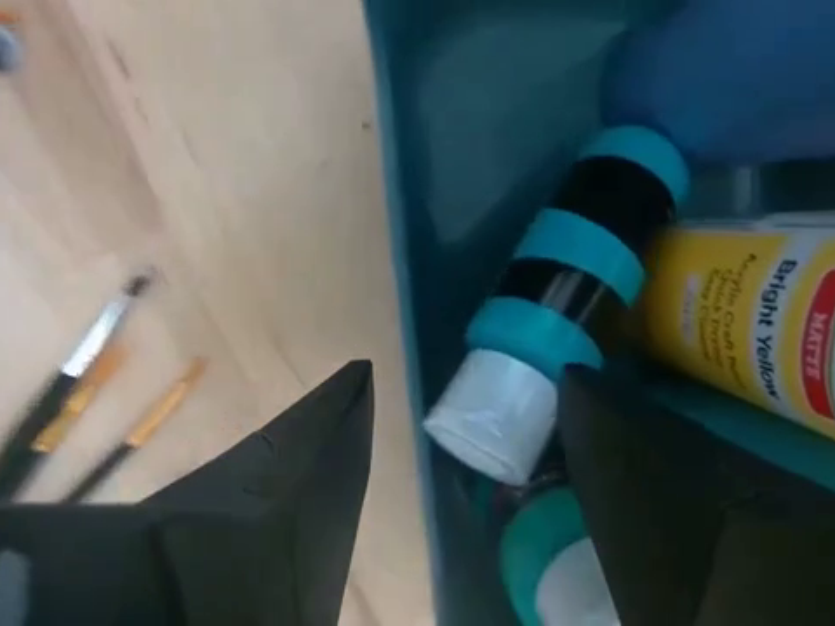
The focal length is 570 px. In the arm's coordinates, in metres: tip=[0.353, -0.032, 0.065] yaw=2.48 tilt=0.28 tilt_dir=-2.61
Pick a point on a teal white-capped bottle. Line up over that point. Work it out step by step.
Teal white-capped bottle: pixel (557, 322)
Where the gripper would land: (459, 390)
Gap right in the picture ≈ 0.023 m
Gap up in the picture ≈ 0.015 m
Picture right, in the arm's axes = (cos(yaw), sin(yaw)) = (cos(2.48), sin(2.48)) = (-0.789, 0.614)
Picture up, in the arm's axes = (-sin(yaw), cos(yaw)) = (-0.614, -0.789)
Move = gap right · picture right + gap up · picture up = 0.023 · (-0.789, 0.614) + 0.015 · (-0.614, -0.789) = (-0.027, 0.002) m
Goal = tip + move = (0.353, -0.032) + (-0.027, 0.002) = (0.326, -0.030) m
Length of the move = √((-0.027)² + 0.002²) = 0.027 m
Already lined up (within 0.02 m)? 0.027 ≥ 0.02, so no
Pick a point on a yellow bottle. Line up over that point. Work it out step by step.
Yellow bottle: pixel (818, 339)
Where the gripper would land: (459, 390)
Gap right in the picture ≈ 0.058 m
Gap up in the picture ≈ 0.015 m
Picture right, in the arm's axes = (cos(yaw), sin(yaw)) = (cos(2.48), sin(2.48)) = (-0.789, 0.614)
Picture up, in the arm's axes = (-sin(yaw), cos(yaw)) = (-0.614, -0.789)
Move = gap right · picture right + gap up · picture up = 0.058 · (-0.789, 0.614) + 0.015 · (-0.614, -0.789) = (-0.055, 0.024) m
Goal = tip + move = (0.353, -0.032) + (-0.055, 0.024) = (0.298, -0.008) m
Length of the move = √((-0.055)² + 0.024²) = 0.060 m
Already lined up (within 0.02 m)? 0.060 ≥ 0.02, so no
